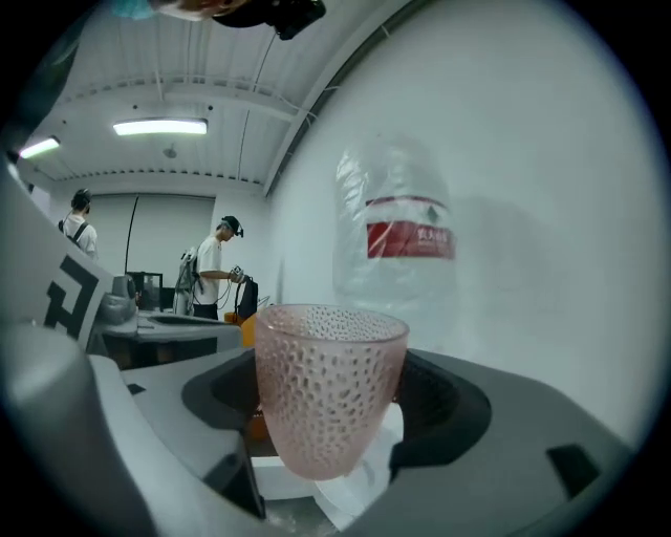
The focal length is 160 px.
Is point <266, 280> nearer to the point the photo was taken from than point <430, 133>? True or false? Answer: False
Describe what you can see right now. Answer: A translucent pink textured cup is between the dark gripper jaws, with a large clear plastic bottle with a red label near a white wall and two people wearing white shirts and backpacks in the room behind.
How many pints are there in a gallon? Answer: Eight pints.
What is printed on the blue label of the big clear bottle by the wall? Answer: The label on the clear bottle is red and white rather than blue, and its print is too blurry to read.
So which is further, point <221, 294> or the cup located at <327, 383>? Answer: That would be point <221, 294>.
